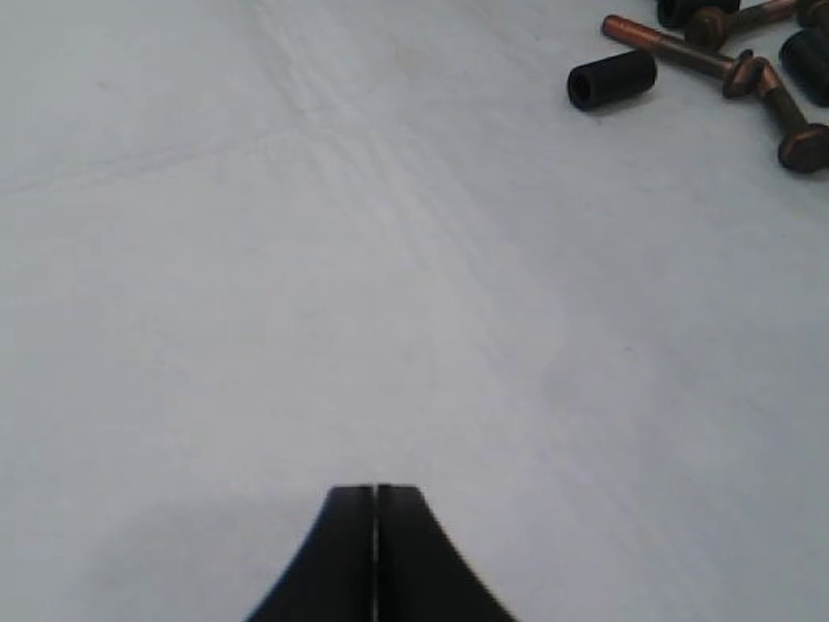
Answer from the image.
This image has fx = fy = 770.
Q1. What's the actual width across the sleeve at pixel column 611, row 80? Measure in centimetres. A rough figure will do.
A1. 2cm.

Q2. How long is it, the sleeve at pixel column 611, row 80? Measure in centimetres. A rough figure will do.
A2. 4cm.

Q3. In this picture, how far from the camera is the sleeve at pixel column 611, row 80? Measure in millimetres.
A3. 330mm.

